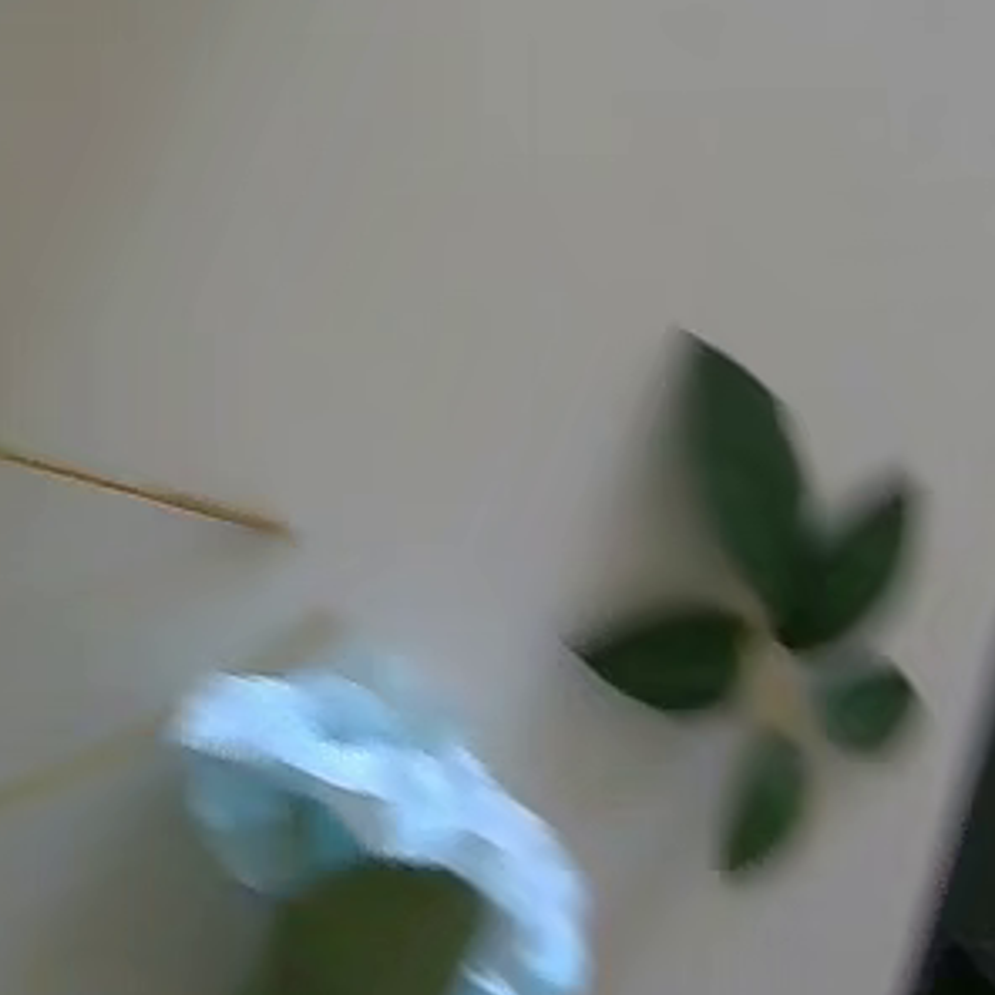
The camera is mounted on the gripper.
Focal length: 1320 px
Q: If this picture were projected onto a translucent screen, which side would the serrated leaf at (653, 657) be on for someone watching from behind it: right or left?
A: left
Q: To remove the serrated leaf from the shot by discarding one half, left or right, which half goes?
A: right
